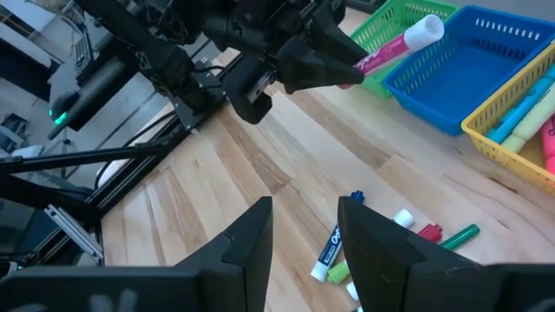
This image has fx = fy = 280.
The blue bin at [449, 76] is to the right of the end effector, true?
Yes
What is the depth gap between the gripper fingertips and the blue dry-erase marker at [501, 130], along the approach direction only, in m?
0.196
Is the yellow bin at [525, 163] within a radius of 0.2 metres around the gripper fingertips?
No
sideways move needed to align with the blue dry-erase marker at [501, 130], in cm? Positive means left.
-22.9
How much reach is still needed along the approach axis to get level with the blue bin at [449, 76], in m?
0.308
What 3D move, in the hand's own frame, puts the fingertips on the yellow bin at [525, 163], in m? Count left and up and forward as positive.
[-0.212, -0.038, 0.139]
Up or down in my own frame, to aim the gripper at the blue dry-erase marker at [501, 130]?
down
